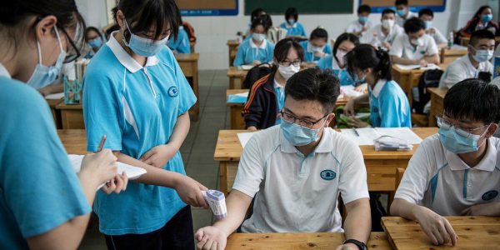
Which of the two, the blue sleeve near (x=102, y=108) or the wooden desk near (x=372, y=161), is further from the camera?
Answer:
the wooden desk
Length of the blue sleeve near (x=102, y=108) (longest side)?
Answer:
0.26 meters
Guess the length of the black-framed glasses near (x=300, y=120).
Answer:
0.14 meters
What's the depth of the black-framed glasses near (x=300, y=120) in this frame?
Answer:
2.15 meters
distance camera the girl wearing face mask near (x=272, y=87)
Answer:
3.16 meters
